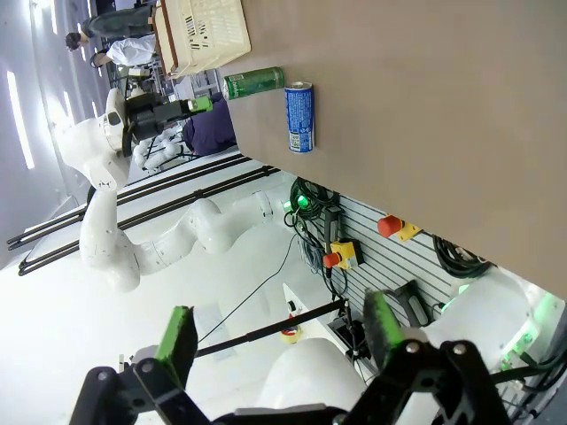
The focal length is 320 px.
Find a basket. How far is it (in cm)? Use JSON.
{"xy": [204, 32], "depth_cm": 68.8}
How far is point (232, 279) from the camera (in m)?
1.812
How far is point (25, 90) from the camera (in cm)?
263.0
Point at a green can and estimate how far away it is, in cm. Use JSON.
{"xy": [255, 83], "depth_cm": 63.5}
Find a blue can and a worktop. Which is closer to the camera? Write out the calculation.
Blue can: pixel (299, 118), depth ≈ 58.0 cm
Worktop: pixel (443, 107), depth ≈ 32.2 cm
Compare the depths: 32.2 < 58.0
Answer: worktop
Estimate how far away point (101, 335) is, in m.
1.547
